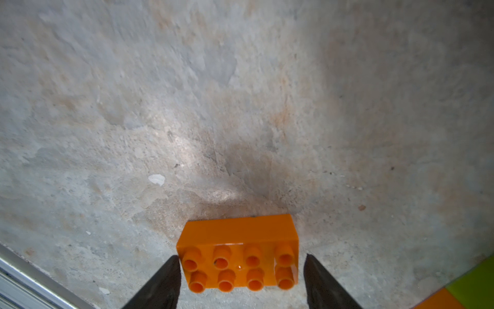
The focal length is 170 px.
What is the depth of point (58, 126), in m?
0.092
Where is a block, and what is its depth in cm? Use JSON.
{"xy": [237, 252], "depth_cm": 9.0}
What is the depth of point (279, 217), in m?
0.102
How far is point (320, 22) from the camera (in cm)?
7.3
